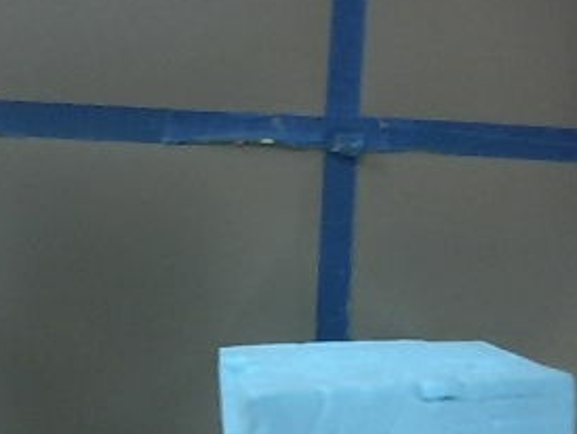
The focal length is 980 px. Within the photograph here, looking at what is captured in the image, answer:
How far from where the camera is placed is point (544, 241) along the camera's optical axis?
31.5 cm

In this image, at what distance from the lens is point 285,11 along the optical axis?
1.009 ft

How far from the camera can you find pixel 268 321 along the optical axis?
12.10 inches

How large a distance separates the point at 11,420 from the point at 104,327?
4.1 cm

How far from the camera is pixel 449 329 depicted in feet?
1.03

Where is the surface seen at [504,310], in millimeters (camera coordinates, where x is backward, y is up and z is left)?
(-314, -30, -70)

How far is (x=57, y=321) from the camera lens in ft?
0.99

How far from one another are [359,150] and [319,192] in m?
0.02

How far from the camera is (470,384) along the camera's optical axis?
21.2 centimetres

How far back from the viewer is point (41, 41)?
0.30 meters

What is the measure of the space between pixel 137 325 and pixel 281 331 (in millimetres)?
45

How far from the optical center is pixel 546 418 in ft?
0.71

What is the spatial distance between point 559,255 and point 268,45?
115 mm

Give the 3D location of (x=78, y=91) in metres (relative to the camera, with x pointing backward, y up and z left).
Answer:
(-0.302, 0.038, 0.064)

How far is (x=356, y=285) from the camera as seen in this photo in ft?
1.02

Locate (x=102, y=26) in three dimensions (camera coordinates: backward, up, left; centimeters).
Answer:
(-30.2, 5.8, 5.7)

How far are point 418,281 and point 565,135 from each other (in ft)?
0.22
